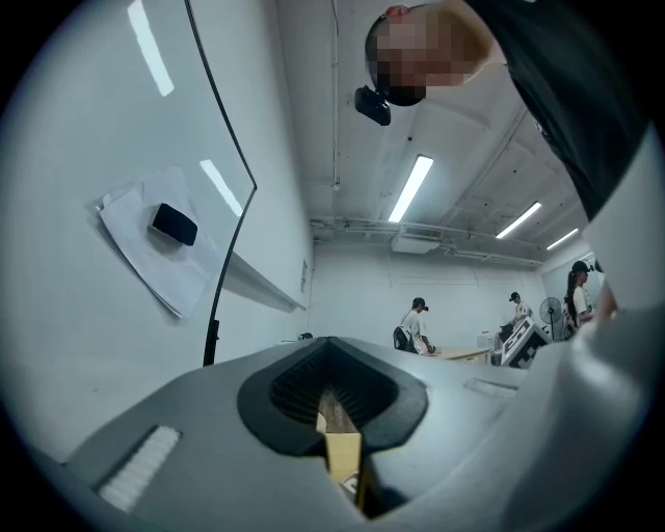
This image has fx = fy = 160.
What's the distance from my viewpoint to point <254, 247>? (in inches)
37.3 in
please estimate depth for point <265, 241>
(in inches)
44.4 in
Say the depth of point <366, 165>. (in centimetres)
218.0 cm
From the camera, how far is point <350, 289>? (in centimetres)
335.6 cm
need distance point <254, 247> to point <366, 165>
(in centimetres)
215.6 cm
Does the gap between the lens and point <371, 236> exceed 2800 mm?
Yes
